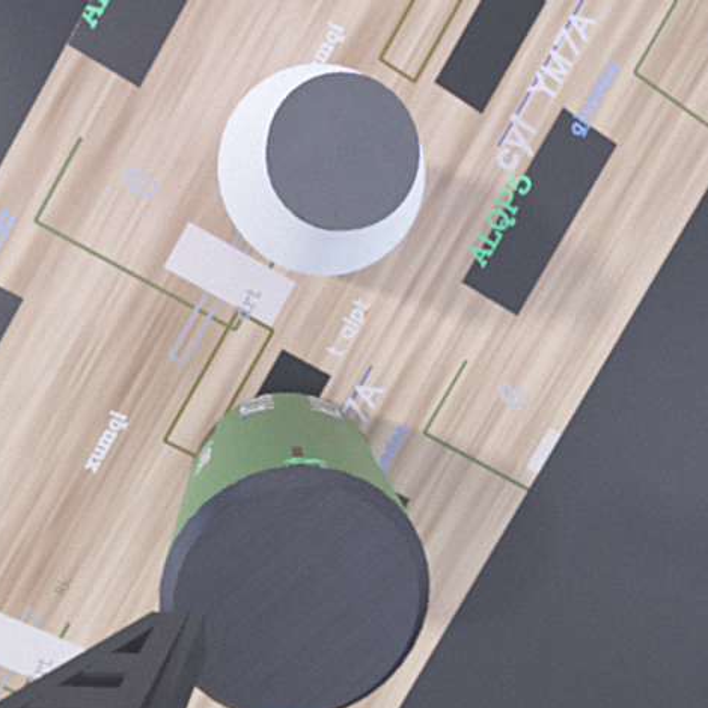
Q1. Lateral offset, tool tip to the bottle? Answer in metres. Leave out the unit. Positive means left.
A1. +0.025

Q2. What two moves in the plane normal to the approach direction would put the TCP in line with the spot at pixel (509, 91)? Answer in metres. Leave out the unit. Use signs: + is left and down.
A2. -0.032, -0.071

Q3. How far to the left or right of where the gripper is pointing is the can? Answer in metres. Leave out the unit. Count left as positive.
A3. +0.038

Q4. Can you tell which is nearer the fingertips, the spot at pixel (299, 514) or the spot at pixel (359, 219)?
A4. spot at pixel (359, 219)

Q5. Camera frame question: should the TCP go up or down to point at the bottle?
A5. up

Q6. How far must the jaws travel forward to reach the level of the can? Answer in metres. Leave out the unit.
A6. 0.103

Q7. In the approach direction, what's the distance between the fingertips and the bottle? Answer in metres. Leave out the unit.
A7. 0.074

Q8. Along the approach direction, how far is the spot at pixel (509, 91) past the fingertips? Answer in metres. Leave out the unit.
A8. 0.247

